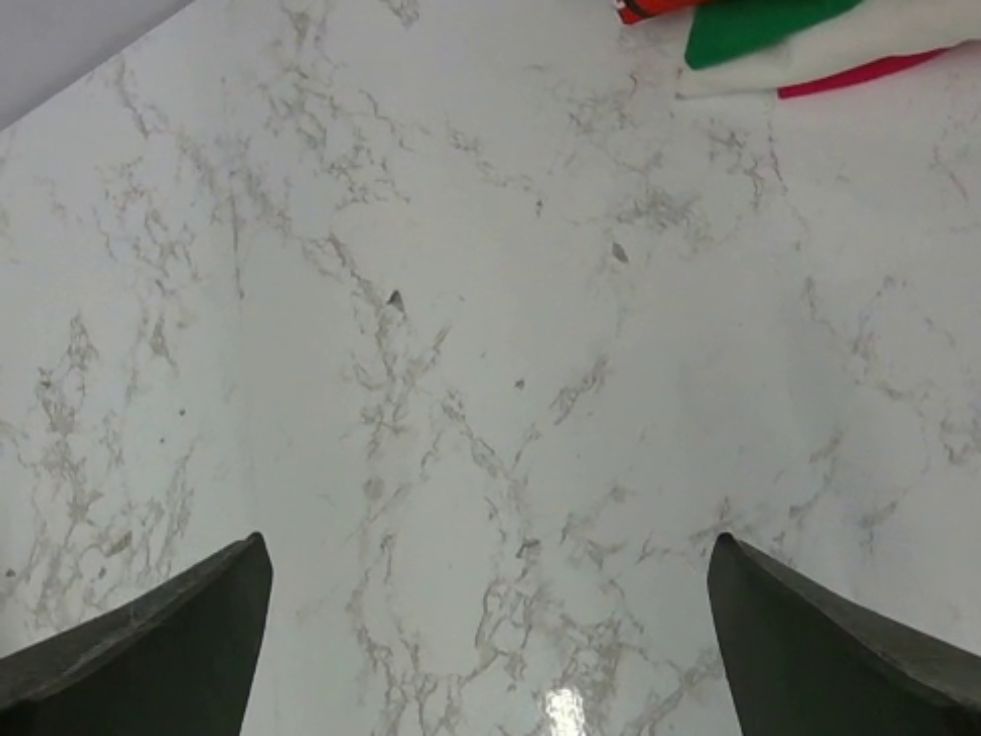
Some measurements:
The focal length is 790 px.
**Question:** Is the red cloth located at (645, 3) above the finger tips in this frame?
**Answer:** Yes.

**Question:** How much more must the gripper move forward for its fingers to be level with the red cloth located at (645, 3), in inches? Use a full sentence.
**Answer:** The red cloth located at (645, 3) lies ahead of the gripper tips, along the gripper axis, by 12.7in.

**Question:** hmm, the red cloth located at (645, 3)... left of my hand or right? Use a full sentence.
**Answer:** To center on the red cloth located at (645, 3), the arm must translate right.

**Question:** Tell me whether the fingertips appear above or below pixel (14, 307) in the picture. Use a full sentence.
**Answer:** In the picture, the fingertips are below pixel (14, 307).

